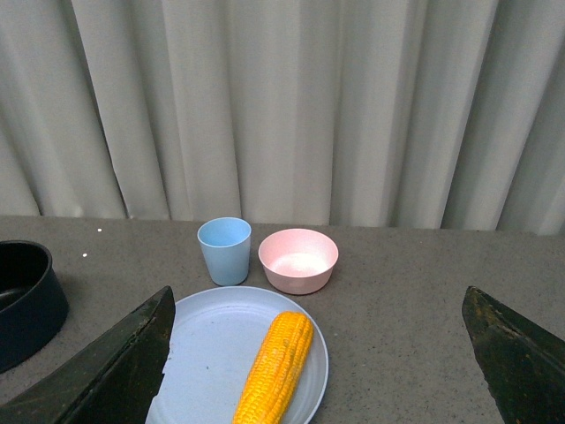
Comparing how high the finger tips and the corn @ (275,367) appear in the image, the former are higher.
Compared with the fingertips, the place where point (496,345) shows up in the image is lower.
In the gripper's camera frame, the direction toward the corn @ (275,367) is down.
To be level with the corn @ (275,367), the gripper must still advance 15 cm.
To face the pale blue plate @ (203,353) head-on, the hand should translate 10 cm left and 29 cm down.
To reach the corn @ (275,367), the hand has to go left.
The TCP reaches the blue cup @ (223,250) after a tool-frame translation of 9 cm left, 21 cm down and 32 cm forward.
